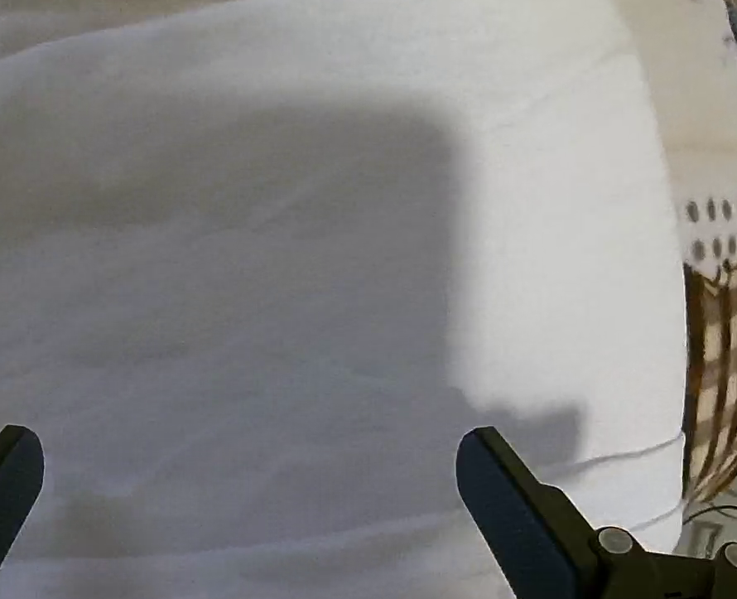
the spot at (186, 293) depth - 13.1 centimeters.
farther of the spot at (135, 501) and the spot at (440, 498) - The spot at (440, 498).
less depth (the spot at (265, 405) vs the spot at (614, 76)) - The spot at (265, 405).
the spot at (56, 432) z-depth - 12.0 centimeters.
camera range to the spot at (95, 67) - 11.8 centimeters.
